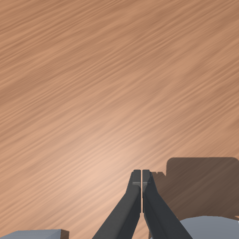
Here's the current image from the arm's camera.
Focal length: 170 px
Operator: depth from camera for point (40, 219)
In inches, please. Return JSON.
Robot: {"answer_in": 6.2}
Operator: Find the depth of point (79, 229). In inches, please. Return JSON.
Robot: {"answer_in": 5.9}
Operator: Quick one: depth of point (216, 64)? In inches, please. Return JSON.
Robot: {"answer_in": 7.0}
Operator: How do point (17, 169) and point (131, 10) compare, which is closer to the camera? Return JSON.
Robot: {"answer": "point (17, 169)"}
Operator: Distance between point (131, 10) and point (79, 229) please
In inches, please. Return JSON.
Robot: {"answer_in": 9.8}
